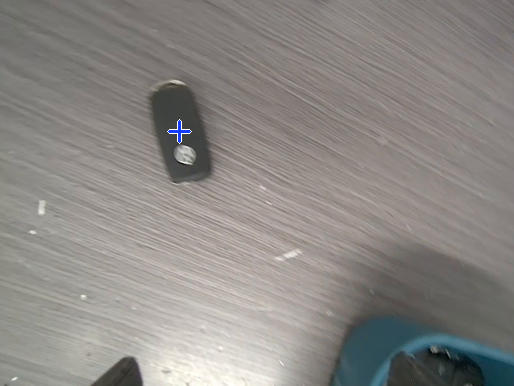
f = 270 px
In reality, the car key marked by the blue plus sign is three centimetres wide.
